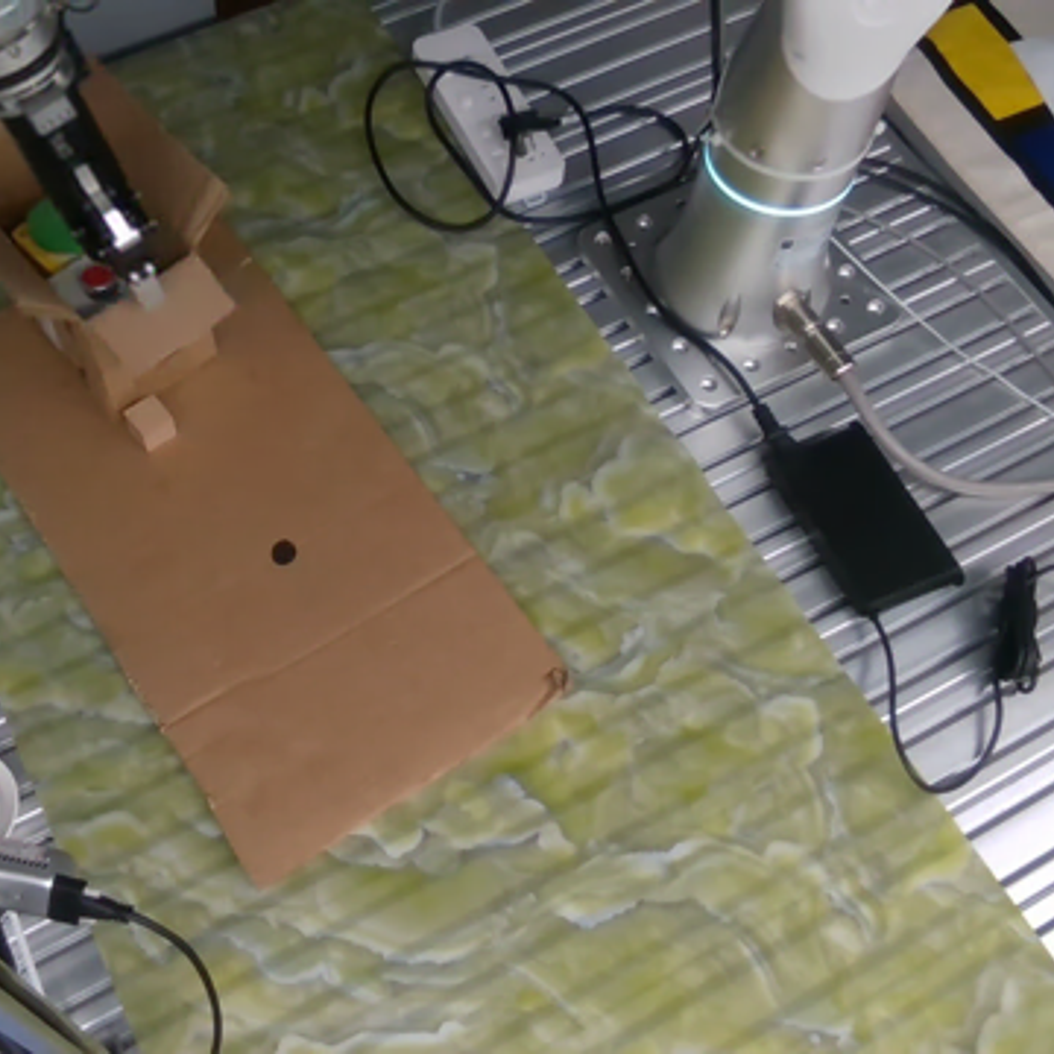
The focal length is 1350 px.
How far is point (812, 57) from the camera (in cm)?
93.2
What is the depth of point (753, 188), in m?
1.06
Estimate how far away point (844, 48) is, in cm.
92.1
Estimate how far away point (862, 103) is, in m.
0.98
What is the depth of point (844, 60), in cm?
93.2
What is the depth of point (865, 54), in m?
0.93
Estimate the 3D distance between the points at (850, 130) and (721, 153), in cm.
10.5
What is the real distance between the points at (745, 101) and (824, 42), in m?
0.10
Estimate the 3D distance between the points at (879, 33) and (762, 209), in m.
0.19
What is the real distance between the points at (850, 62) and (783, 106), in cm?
6.2
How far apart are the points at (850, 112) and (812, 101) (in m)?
0.03
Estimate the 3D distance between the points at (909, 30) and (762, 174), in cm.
16.1
